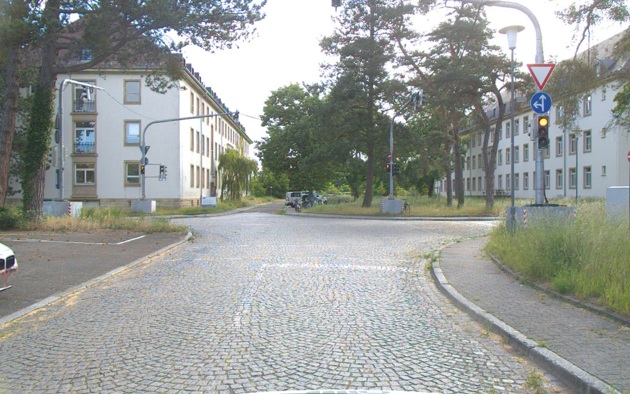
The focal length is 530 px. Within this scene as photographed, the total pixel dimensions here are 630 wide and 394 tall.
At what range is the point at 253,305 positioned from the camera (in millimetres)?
7344

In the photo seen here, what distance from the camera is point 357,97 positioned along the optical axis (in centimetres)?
4018

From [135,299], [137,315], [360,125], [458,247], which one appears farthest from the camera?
[360,125]

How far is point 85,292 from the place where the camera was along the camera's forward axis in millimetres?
9025

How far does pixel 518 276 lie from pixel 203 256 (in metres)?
7.52

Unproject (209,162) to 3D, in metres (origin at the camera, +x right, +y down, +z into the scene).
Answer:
(-13.04, -3.54, 62.55)

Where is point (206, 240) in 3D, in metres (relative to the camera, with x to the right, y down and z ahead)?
(-3.78, 1.50, 17.71)

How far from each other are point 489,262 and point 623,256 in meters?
4.10

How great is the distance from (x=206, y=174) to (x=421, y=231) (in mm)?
41818

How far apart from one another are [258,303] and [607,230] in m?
5.20

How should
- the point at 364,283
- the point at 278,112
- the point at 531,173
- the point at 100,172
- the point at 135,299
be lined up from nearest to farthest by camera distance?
the point at 135,299 → the point at 364,283 → the point at 100,172 → the point at 278,112 → the point at 531,173

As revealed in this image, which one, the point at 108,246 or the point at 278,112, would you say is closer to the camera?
the point at 108,246

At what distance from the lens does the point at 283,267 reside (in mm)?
11035

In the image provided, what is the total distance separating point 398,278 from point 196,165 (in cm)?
4692

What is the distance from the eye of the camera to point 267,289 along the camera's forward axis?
8.37m

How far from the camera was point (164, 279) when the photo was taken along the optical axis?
31.9 ft

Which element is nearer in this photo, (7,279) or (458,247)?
(7,279)

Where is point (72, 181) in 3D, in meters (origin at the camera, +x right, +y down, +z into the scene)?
(-21.93, -1.02, 46.94)

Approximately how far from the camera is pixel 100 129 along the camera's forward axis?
47069 mm

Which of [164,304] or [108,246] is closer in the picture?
[164,304]

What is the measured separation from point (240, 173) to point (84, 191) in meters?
22.7

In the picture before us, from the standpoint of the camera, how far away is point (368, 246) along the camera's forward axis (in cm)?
1568

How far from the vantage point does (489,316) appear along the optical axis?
6472 millimetres
